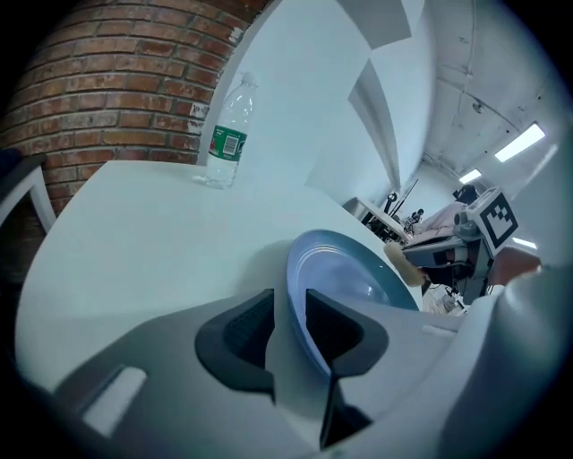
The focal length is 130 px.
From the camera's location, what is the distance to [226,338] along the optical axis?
0.145 ft

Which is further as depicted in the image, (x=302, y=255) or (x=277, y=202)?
(x=277, y=202)

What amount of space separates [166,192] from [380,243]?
0.626m

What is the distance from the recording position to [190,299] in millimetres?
94

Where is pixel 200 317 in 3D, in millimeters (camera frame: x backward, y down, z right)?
(-90, 77, -73)

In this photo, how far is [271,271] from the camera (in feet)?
0.531

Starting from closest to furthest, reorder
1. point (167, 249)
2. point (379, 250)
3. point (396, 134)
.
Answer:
point (167, 249) < point (379, 250) < point (396, 134)

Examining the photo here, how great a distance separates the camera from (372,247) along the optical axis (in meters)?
0.373

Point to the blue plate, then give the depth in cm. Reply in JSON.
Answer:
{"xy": [357, 279], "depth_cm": 18.9}

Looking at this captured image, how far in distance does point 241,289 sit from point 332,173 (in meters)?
1.091

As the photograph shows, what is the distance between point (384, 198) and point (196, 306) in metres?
3.796

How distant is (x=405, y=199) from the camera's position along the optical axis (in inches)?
111.92

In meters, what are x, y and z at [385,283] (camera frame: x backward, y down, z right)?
(-0.186, 0.094, 0.161)

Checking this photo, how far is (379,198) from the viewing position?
8.332 feet

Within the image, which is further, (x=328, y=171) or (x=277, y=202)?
(x=328, y=171)

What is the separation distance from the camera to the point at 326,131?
18.46 inches

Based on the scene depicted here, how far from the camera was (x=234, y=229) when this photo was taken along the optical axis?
0.191 meters

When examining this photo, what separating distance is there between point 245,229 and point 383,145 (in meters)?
1.800
